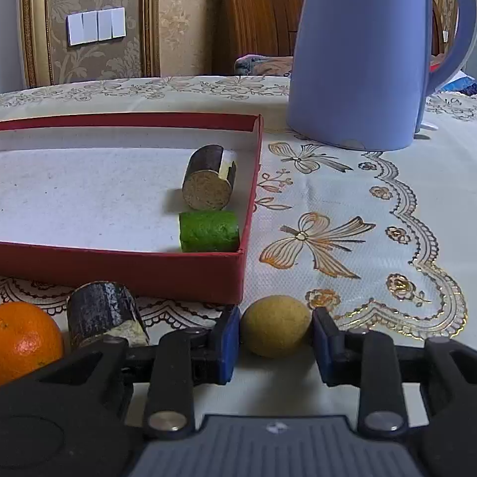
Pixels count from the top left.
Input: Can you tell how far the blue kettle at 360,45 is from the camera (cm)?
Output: 31.6 cm
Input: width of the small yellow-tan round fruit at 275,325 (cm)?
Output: 2.4 cm
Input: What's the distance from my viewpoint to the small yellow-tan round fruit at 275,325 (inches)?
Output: 5.1 in
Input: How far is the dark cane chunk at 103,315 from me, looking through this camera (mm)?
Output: 133 mm
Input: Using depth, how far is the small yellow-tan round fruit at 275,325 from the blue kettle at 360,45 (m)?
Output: 0.290 m
